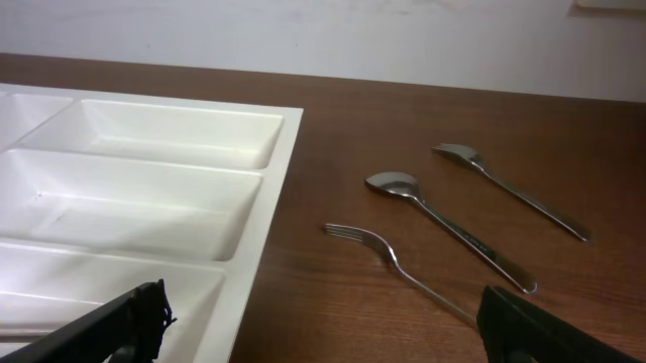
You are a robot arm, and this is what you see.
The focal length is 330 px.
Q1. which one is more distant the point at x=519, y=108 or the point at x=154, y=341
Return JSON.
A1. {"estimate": "point at x=519, y=108"}

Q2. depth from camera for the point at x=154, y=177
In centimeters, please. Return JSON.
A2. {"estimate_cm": 30.8}

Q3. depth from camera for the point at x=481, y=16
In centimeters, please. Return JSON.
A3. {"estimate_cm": 51.0}

